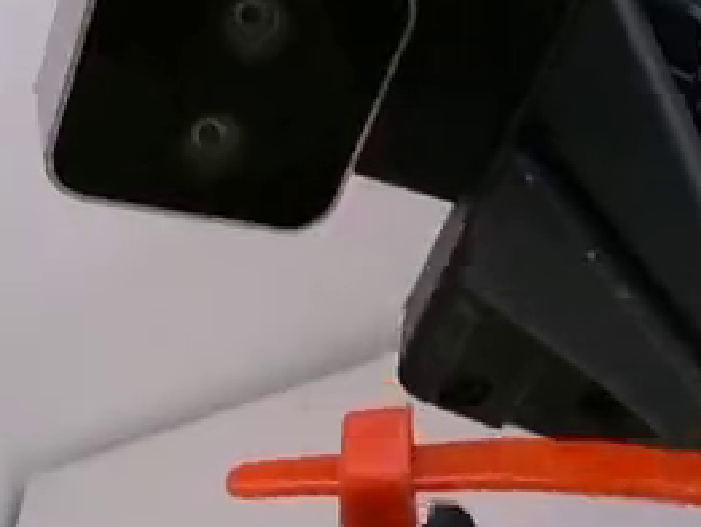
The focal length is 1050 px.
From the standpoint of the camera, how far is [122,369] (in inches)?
38.21

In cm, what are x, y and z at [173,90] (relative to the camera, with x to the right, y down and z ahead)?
(-2.3, -2.2, 13.5)

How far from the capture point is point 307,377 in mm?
996

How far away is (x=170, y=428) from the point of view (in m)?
0.993

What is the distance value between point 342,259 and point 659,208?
841 mm

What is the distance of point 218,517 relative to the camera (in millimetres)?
855

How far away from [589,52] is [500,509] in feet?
2.191

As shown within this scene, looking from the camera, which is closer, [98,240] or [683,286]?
[683,286]

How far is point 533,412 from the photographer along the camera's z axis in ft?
0.531

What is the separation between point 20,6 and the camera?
812mm

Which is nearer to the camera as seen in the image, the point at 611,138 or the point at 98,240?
the point at 611,138

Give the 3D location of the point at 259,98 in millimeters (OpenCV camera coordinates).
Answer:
(-12, -22, 139)

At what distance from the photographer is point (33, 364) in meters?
0.953

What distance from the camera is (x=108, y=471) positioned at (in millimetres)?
962

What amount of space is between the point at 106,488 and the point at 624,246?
883 millimetres

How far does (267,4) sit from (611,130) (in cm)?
4.6

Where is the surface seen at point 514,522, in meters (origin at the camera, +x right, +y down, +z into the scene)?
(0.116, 0.181, 0.743)

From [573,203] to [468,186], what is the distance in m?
0.042

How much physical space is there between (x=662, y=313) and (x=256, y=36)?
62 mm

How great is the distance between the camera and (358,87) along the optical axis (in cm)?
14.2
